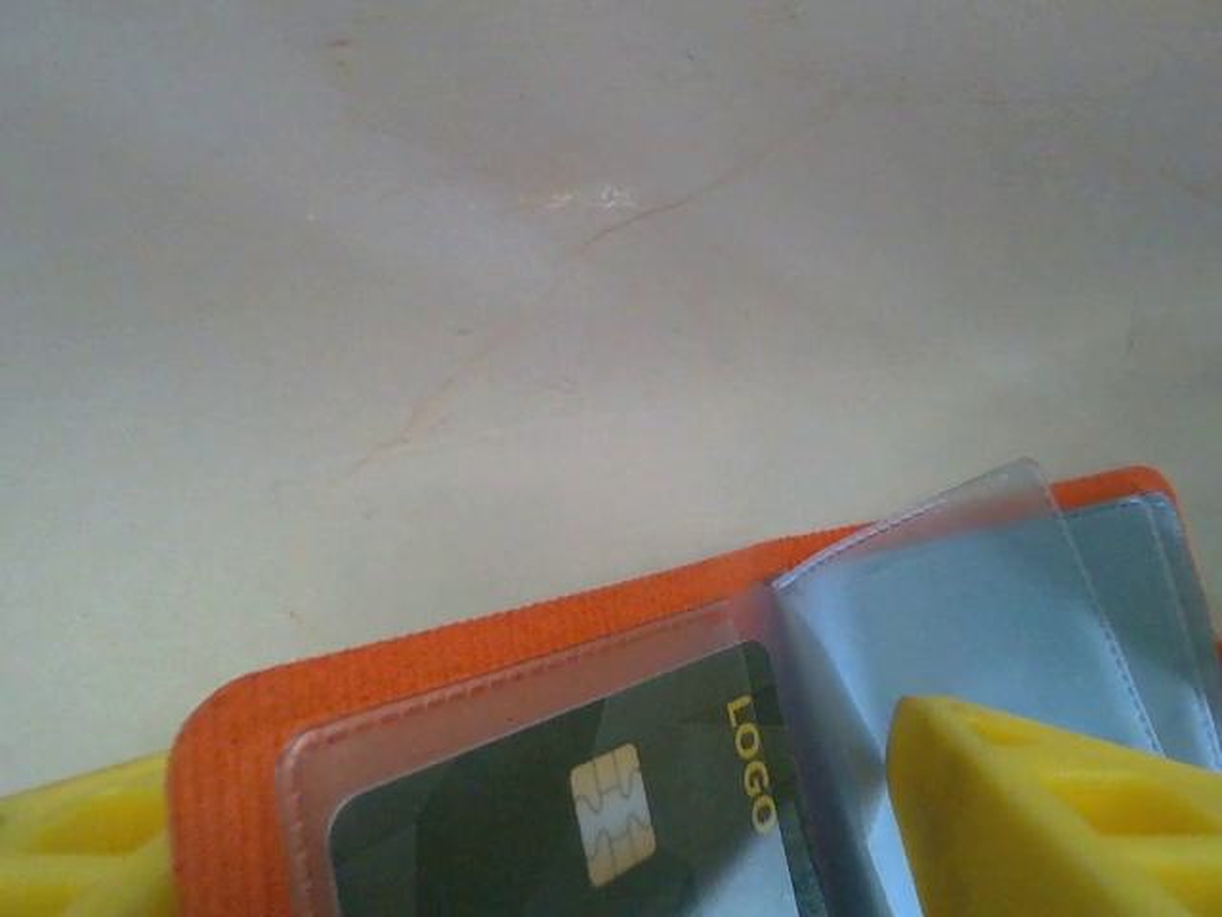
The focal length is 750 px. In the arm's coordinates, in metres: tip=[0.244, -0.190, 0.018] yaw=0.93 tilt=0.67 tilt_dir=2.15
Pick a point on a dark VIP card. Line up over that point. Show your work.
Dark VIP card: at (646, 803)
Going straight down, the gripper lands at: (624, 737)
Gap right in the image ≈ -0.003 m
Gap up in the image ≈ -0.002 m
Image right, in the arm's axes = (cos(yaw), sin(yaw)) = (cos(0.93), sin(0.93)) = (0.598, 0.802)
Image up, in the arm's axes = (-sin(yaw), cos(yaw)) = (-0.802, 0.598)
Move = gap right × image right + gap up × image up = -0.003 × (0.598, 0.802) + (-0.002) × (-0.802, 0.598) = (0.000, -0.004) m
New position = tip + move = (0.244, -0.190) + (0.000, -0.004) = (0.244, -0.194) m
Length of the move = √(0.000² + (-0.004)²) = 0.004 m
Already lined up (within 0.02 m)? 0.004 < 0.02, so yes
